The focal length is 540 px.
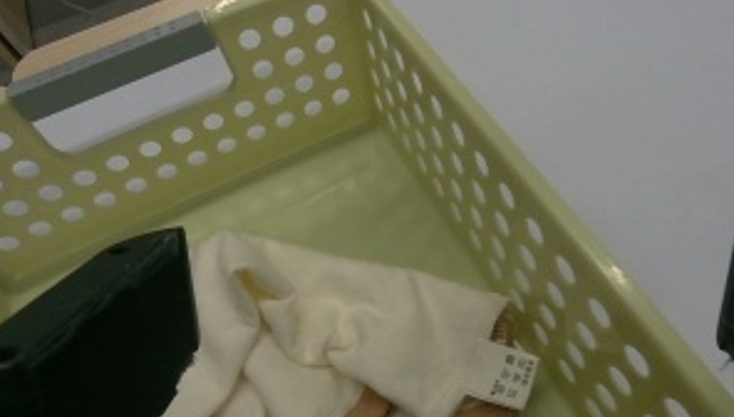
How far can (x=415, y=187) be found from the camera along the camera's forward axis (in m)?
0.256

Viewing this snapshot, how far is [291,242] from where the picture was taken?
0.252 meters

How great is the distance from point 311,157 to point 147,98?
0.117 m

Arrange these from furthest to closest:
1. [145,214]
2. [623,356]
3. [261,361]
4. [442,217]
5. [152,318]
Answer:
1. [145,214]
2. [442,217]
3. [261,361]
4. [623,356]
5. [152,318]

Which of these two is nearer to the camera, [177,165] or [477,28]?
[177,165]

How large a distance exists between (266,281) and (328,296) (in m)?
0.026

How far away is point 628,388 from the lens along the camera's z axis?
0.462ft

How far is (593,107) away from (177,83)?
237 millimetres

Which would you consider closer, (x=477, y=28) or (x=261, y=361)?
(x=261, y=361)

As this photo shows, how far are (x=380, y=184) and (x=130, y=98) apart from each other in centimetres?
16.9

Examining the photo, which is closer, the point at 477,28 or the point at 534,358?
the point at 534,358

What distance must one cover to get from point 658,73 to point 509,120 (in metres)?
0.084

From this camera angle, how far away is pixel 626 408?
14.7cm

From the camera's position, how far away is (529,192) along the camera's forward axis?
0.151 meters

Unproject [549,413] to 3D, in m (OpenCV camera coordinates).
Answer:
(0.066, 0.074, 0.188)

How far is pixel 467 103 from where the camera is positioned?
0.559 feet

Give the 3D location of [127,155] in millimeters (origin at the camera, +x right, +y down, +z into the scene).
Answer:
(-105, -24, 248)

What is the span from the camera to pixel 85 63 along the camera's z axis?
0.218 meters

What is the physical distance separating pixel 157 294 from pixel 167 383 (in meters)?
0.014

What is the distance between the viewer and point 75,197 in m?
0.251

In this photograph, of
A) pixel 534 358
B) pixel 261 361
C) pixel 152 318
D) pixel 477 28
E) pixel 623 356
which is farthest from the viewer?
pixel 477 28

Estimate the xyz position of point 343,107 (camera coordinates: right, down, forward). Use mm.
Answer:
(-11, -51, 275)

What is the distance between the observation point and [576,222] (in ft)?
0.460
